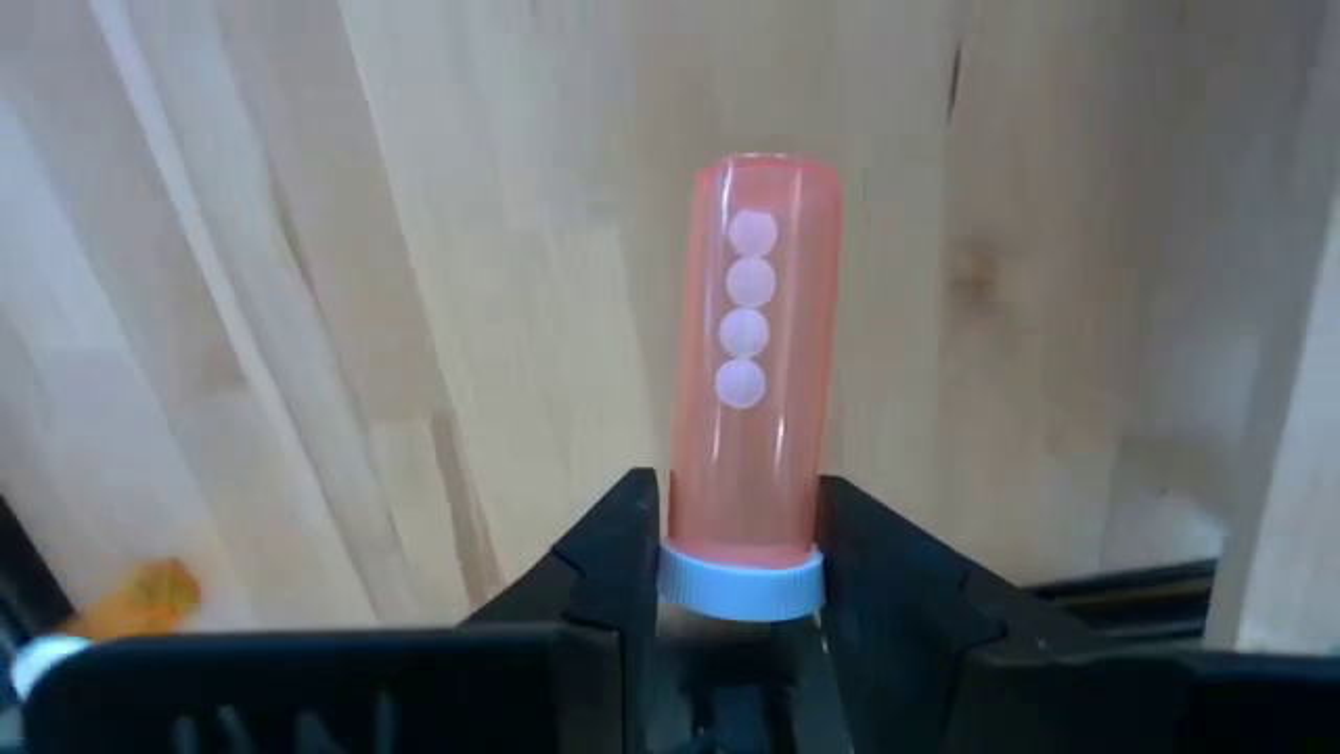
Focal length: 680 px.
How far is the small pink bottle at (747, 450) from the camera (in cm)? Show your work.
True span: about 6.2 cm
Opposite edges: (739, 617), (763, 155)
Span in pixels = sqrt((763 - 739)^2 + (617 - 155)^2) = 463 px
Distance = focal length * true span / span in pixels = 680 * 6.2 / 463 = 9.1 cm
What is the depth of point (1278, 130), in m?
0.279
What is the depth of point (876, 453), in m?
0.341
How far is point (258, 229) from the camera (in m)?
0.291
